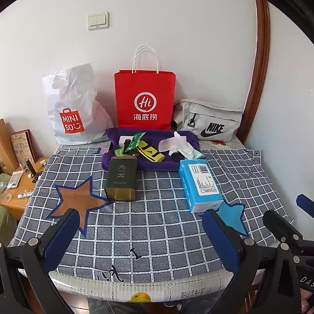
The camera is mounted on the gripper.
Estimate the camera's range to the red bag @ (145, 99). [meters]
Close to 0.546 m.
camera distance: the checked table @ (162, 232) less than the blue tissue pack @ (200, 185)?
Yes
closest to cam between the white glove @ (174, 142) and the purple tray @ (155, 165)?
The purple tray is nearer the lens.
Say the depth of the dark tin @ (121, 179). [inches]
14.6 in or so.
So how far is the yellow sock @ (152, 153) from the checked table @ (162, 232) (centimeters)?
It comes to 26.9 cm.
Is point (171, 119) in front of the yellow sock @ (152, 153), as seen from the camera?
No
